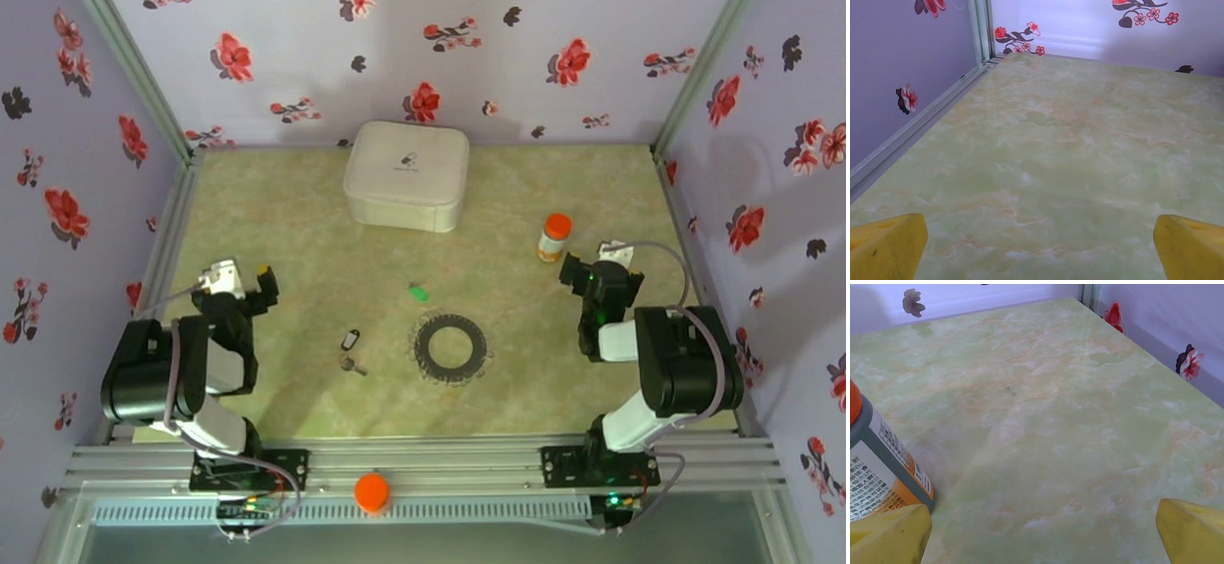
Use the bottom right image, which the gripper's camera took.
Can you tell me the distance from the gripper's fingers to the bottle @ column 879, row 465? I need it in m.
0.08
